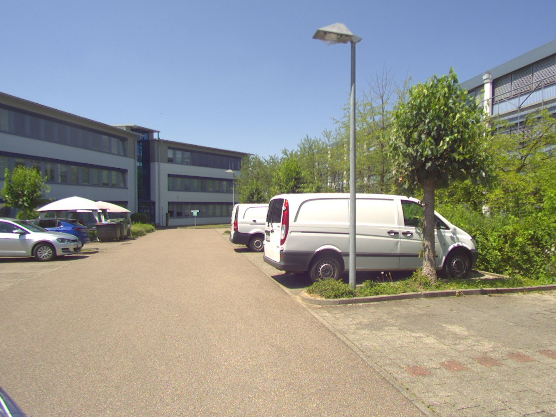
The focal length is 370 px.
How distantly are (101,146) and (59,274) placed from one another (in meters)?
32.1

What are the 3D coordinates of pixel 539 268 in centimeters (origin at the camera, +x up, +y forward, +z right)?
(-125, 775, 563)

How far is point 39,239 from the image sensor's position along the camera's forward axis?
12.8 m

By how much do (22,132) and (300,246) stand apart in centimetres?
2931

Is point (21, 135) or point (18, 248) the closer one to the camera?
point (18, 248)

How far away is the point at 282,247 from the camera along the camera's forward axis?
23.7ft

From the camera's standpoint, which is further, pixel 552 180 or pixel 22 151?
pixel 22 151

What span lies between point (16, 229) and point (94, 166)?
24578 millimetres

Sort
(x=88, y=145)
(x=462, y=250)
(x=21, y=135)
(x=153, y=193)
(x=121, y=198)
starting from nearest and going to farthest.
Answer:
(x=462, y=250) < (x=21, y=135) < (x=88, y=145) < (x=121, y=198) < (x=153, y=193)

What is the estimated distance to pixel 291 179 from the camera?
55.0 feet

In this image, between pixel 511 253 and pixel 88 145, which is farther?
pixel 88 145

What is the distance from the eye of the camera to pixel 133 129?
138 ft

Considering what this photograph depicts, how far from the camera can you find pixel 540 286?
6704 mm

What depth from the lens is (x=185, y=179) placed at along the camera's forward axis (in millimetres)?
46767

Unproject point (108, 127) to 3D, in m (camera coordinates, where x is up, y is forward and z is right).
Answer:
(7.65, 37.01, -16.43)

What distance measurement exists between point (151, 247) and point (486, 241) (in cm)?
1361

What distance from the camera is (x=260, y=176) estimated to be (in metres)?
42.5

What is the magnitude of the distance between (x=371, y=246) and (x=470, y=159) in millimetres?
2484

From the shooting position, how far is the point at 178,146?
45.9 metres

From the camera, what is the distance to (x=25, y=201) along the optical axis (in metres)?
15.0

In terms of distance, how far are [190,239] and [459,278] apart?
16.5 meters

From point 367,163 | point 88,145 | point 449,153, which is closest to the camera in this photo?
point 449,153

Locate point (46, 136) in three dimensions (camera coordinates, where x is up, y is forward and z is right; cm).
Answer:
(554, 3049, -1836)
